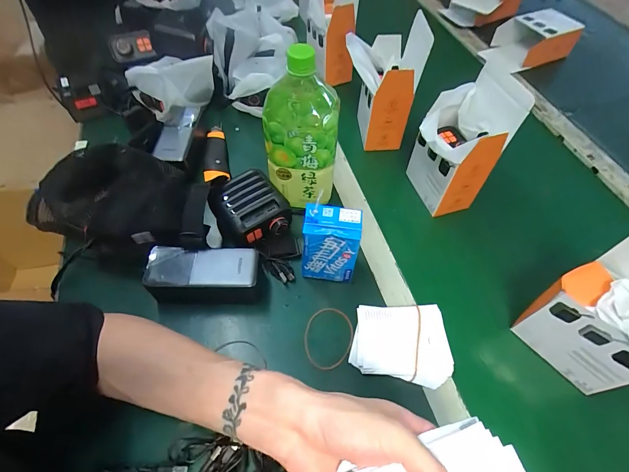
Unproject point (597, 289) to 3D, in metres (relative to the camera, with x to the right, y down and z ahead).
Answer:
(0.277, 0.052, 0.327)

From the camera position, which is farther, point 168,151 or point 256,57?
point 256,57

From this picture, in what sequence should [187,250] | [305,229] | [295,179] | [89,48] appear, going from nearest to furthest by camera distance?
1. [305,229]
2. [187,250]
3. [295,179]
4. [89,48]

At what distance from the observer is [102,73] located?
587mm

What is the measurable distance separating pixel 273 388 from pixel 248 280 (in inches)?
6.22

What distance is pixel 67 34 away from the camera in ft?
1.94

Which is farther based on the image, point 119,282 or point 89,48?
point 89,48

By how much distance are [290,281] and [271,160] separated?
0.526 feet

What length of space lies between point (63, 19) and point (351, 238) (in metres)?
0.64

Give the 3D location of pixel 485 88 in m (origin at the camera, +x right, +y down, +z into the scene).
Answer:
(0.215, -0.186, 0.419)

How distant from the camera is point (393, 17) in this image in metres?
0.78

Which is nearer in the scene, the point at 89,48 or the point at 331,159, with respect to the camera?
the point at 331,159

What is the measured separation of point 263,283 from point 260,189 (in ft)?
0.41

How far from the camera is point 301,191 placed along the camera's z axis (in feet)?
1.53

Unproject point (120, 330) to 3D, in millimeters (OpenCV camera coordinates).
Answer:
(-181, 89, 311)

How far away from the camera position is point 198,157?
0.52 meters

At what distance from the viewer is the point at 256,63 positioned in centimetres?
60.3

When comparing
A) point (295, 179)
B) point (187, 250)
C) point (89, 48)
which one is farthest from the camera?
point (89, 48)

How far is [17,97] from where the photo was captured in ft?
5.11

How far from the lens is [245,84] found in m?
0.52

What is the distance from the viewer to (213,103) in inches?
22.15

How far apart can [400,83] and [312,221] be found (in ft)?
0.82

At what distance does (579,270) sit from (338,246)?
0.24m
